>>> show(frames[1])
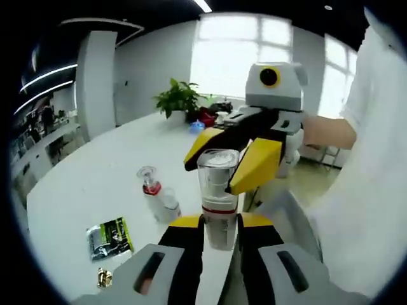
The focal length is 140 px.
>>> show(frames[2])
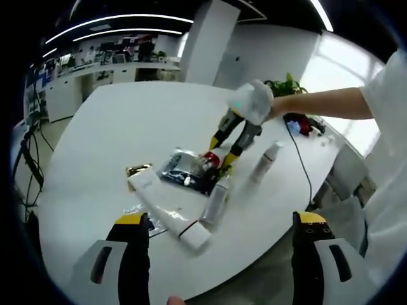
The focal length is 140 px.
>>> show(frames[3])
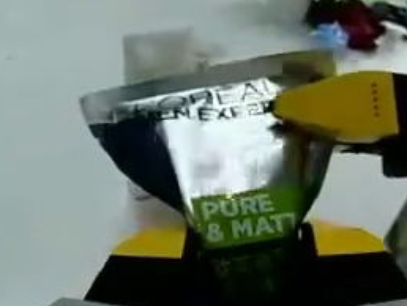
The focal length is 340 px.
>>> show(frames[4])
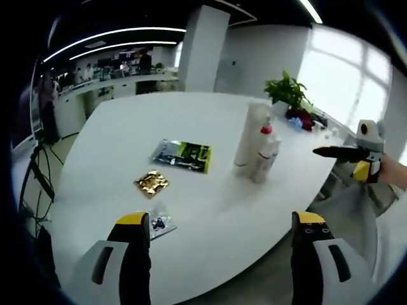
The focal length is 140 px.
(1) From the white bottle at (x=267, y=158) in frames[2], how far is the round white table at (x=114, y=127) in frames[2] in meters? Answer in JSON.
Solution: {"estimate_m": 0.461}
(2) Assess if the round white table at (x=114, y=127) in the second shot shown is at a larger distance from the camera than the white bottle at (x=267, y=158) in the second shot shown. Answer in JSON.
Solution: {"estimate": true}
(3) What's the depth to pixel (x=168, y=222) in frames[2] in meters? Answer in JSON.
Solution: {"estimate_m": 0.184}
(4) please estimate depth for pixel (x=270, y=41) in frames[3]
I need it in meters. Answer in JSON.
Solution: {"estimate_m": 0.811}
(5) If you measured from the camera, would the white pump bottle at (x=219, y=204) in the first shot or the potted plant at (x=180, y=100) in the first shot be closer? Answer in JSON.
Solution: {"estimate": "white pump bottle"}
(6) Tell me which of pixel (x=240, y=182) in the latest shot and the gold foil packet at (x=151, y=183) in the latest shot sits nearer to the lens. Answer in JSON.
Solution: {"estimate": "gold foil packet at (x=151, y=183) in the latest shot"}
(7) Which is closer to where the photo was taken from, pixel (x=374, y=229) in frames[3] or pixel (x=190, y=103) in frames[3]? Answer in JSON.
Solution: {"estimate": "pixel (x=190, y=103) in frames[3]"}
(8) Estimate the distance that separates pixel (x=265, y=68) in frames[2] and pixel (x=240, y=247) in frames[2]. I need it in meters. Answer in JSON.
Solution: {"estimate_m": 2.920}
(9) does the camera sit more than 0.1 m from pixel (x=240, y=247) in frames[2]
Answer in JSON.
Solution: {"estimate": true}
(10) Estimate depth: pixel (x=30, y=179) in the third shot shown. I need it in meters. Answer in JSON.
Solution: {"estimate_m": 0.332}
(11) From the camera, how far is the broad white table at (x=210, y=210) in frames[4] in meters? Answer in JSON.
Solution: {"estimate_m": 0.250}
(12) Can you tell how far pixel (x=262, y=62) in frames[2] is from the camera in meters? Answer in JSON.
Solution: {"estimate_m": 2.161}
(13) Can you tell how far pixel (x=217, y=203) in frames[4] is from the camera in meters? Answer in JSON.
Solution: {"estimate_m": 0.265}
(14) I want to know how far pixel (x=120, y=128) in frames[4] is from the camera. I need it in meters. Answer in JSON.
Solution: {"estimate_m": 0.432}
